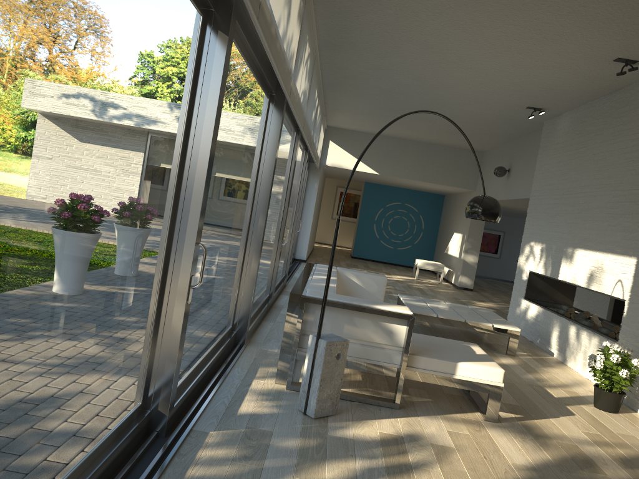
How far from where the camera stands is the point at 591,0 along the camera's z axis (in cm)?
399

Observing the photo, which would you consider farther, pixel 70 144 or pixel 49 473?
pixel 49 473

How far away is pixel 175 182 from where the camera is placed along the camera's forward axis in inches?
105

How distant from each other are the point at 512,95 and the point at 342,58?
87.1 inches

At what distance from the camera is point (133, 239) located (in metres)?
2.23

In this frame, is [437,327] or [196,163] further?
[437,327]

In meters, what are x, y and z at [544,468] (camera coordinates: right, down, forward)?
(1.28, 1.35, 3.15)

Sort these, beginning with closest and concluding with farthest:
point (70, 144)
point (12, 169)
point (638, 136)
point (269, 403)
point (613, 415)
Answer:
point (12, 169) → point (70, 144) → point (269, 403) → point (613, 415) → point (638, 136)

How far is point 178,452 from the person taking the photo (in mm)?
2608

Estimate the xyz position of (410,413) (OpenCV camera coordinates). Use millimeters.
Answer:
(611, 1208, 3696)

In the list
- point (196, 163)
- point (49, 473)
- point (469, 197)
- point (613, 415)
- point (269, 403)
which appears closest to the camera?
point (49, 473)

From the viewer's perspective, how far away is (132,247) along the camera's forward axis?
2.24 metres

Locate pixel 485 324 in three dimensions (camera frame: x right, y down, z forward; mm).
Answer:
(1828, 1008, 6082)

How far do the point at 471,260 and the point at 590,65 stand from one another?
7201 mm

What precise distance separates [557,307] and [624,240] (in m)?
2.57

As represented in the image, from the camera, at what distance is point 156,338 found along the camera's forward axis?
2.75 m

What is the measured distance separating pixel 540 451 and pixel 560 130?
524 cm

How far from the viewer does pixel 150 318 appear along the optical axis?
2.64 meters

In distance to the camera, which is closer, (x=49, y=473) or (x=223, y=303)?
(x=49, y=473)

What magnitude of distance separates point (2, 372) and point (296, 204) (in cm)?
692

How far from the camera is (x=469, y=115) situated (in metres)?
8.54

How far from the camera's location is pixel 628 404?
4.80 metres

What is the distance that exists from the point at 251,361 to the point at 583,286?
12.6ft
